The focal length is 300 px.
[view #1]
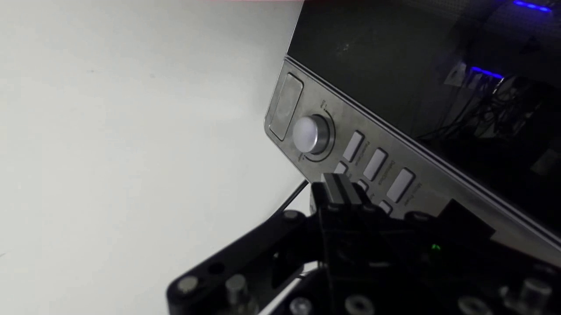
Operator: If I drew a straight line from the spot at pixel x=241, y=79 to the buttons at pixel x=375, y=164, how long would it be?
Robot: 5.9 inches
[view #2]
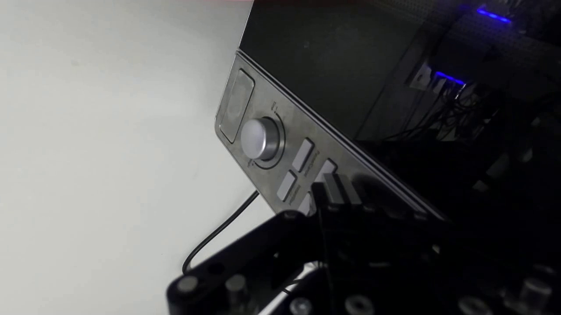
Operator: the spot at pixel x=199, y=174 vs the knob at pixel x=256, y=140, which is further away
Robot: the spot at pixel x=199, y=174
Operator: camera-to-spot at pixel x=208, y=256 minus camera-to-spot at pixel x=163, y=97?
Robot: 7.8 inches
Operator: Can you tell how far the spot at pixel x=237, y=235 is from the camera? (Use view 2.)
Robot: 18.3 inches
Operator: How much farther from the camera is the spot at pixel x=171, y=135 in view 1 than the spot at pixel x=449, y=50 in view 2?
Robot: 5.8 inches
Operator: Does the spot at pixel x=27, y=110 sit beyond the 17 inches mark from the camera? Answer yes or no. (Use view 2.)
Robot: no
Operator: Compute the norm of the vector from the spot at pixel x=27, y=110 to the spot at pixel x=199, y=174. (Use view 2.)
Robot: 6.5 inches
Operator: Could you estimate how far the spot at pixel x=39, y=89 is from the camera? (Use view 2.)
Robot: 8.0 inches
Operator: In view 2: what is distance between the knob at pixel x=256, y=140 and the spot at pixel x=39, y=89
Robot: 5.9 inches
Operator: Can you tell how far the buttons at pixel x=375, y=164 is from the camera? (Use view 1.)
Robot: 7.9 inches
